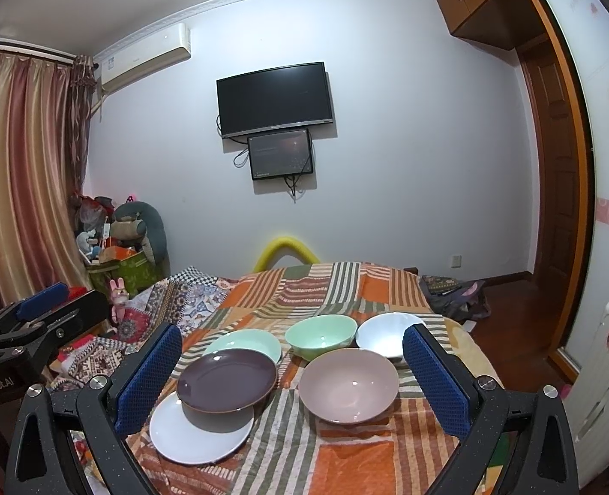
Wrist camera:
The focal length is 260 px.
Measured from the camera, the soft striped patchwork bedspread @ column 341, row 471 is 0.26 m away.
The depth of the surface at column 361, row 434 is 0.31 m.
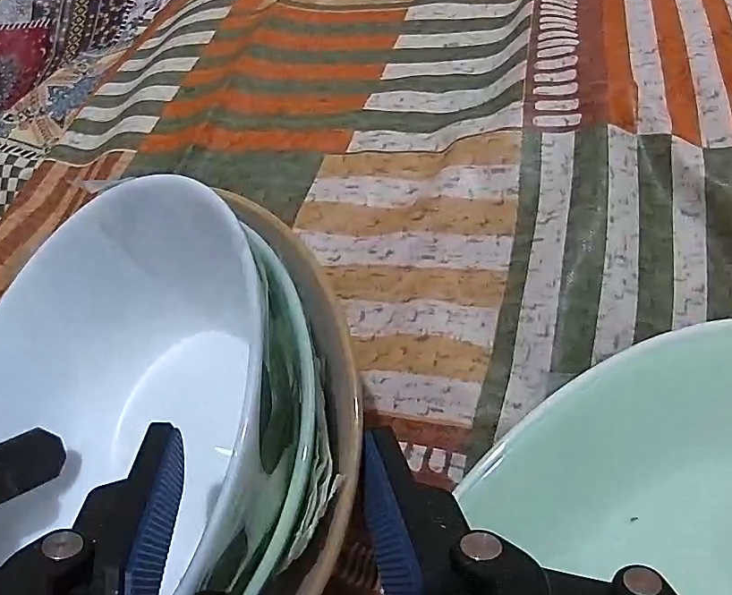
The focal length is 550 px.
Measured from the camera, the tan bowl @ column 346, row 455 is 0.11 m away.
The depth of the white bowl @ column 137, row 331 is 0.17 m.
